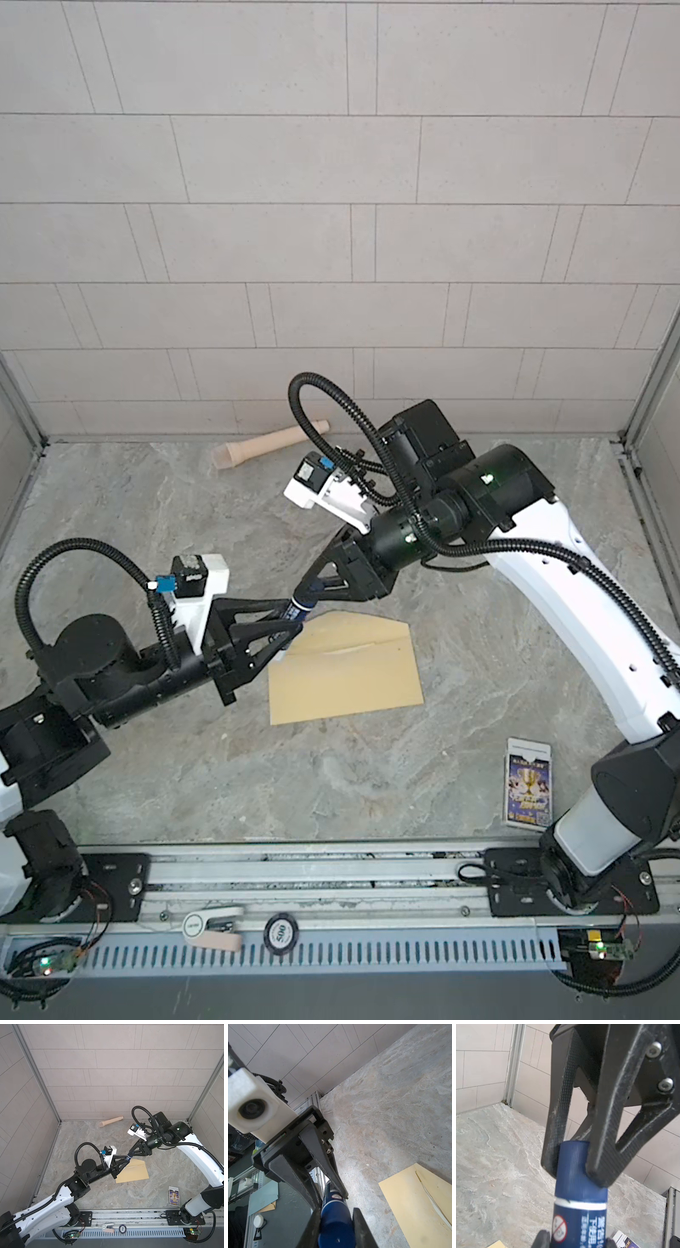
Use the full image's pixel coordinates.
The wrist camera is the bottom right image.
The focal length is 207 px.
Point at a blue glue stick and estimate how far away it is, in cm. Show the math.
Pixel: (578, 1215)
Opposite edges: (553, 1218), (606, 1221)
Span in the image = √((606 - 553)² + (1221 - 1218)²) = 53 px
Physical span ≈ 2.3 cm
Depth = focal length · physical span / span in the image = 207 · 2.3 / 53 = 9.0 cm
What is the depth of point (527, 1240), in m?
0.415
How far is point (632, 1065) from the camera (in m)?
0.092
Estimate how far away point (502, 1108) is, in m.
0.837
